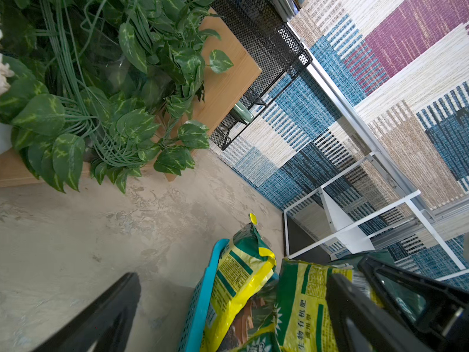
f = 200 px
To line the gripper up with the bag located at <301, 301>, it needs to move 60 mm right.
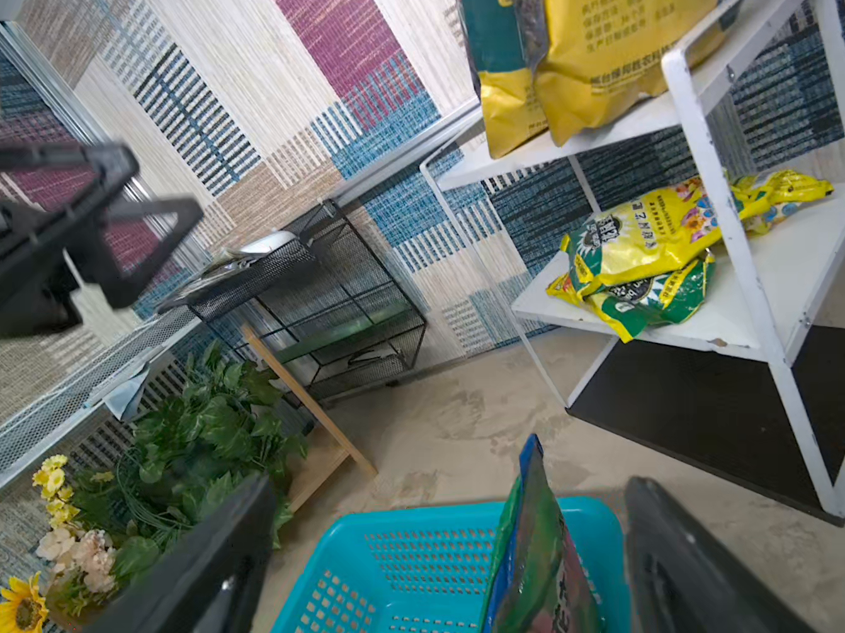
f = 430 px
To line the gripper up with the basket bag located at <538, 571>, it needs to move 46 mm right.
